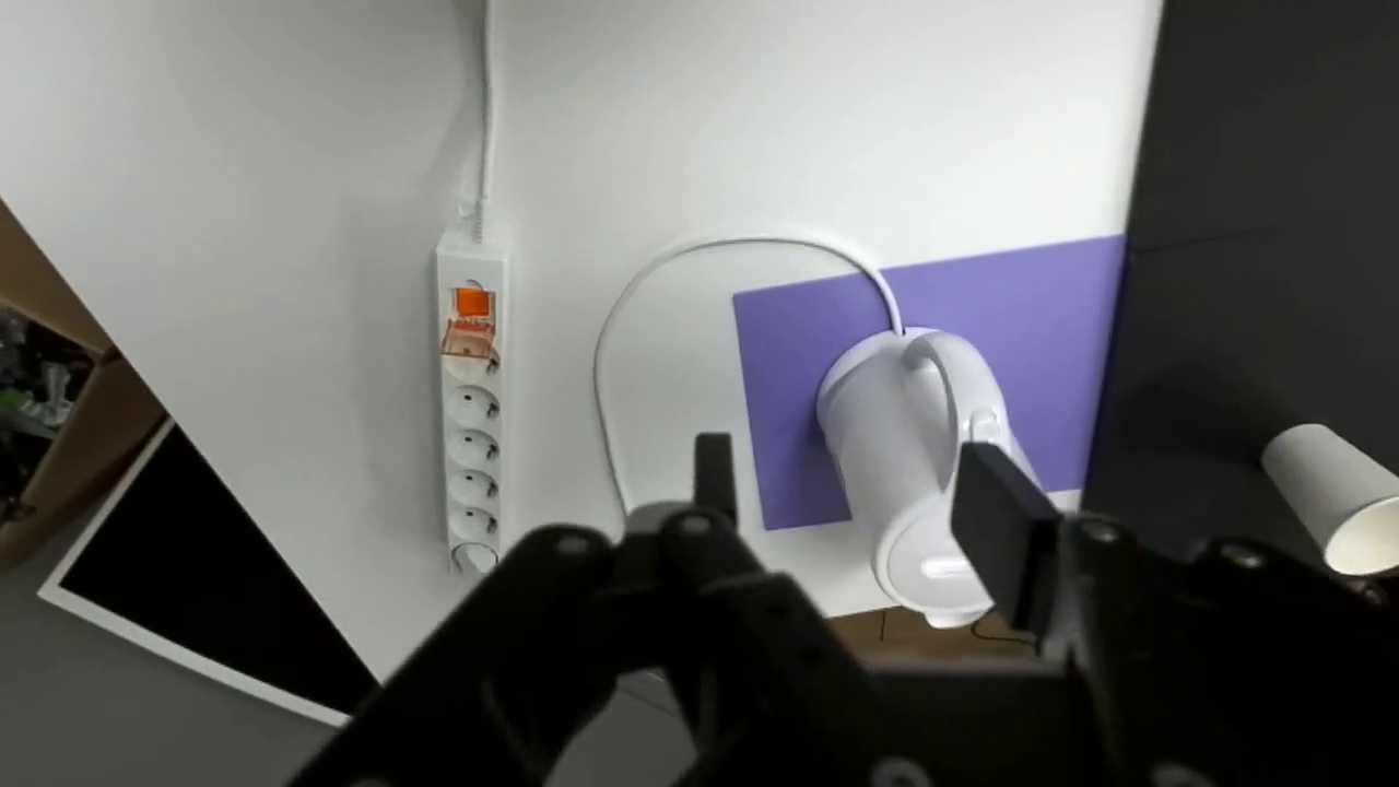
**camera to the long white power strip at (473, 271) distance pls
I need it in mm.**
Around 533 mm.

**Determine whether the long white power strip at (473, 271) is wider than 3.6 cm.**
yes

